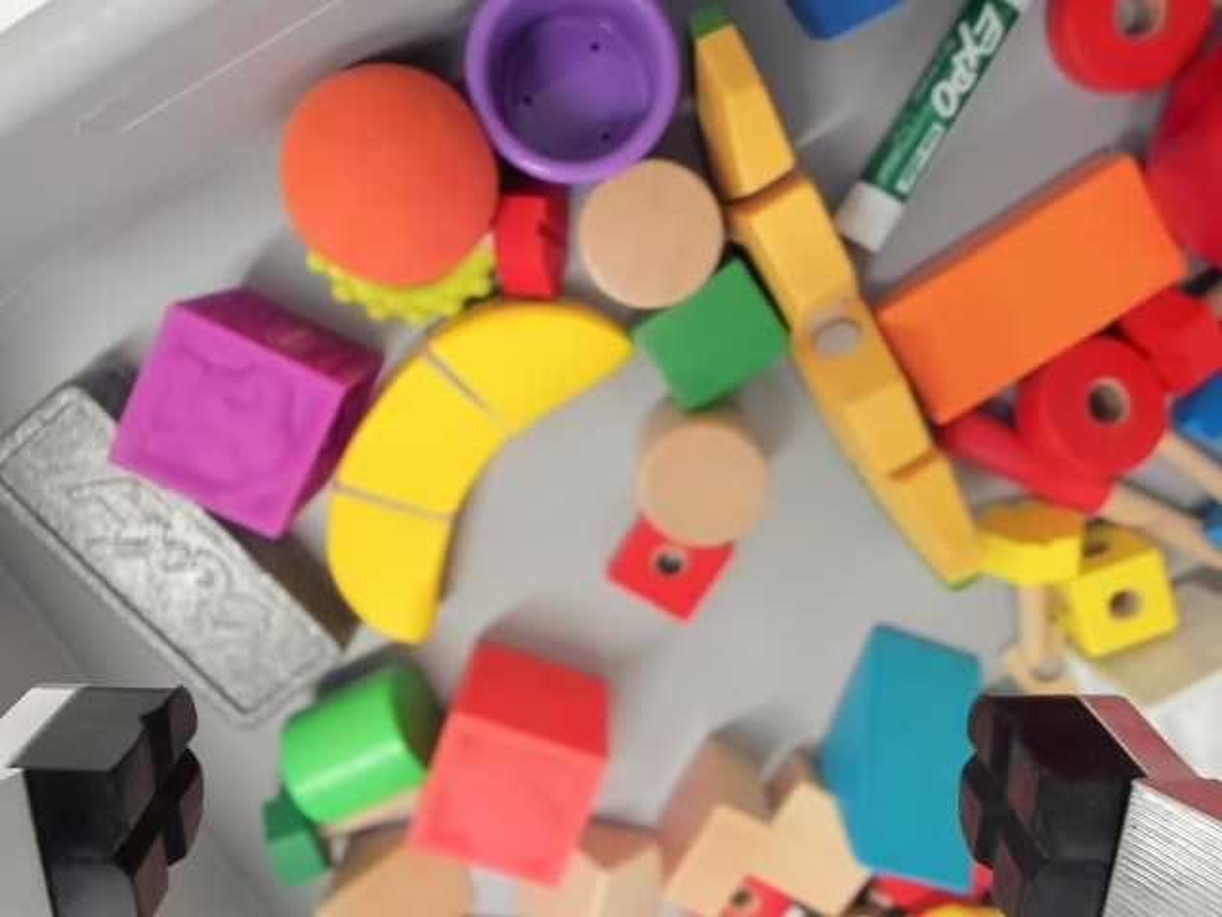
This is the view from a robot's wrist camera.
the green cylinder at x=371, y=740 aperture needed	40 millimetres
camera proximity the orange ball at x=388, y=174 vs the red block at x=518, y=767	the orange ball
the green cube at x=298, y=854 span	32 millimetres
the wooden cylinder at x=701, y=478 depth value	308 millimetres
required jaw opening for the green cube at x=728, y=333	40 millimetres
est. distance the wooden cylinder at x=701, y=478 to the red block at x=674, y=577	60 millimetres
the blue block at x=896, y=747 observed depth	348 millimetres
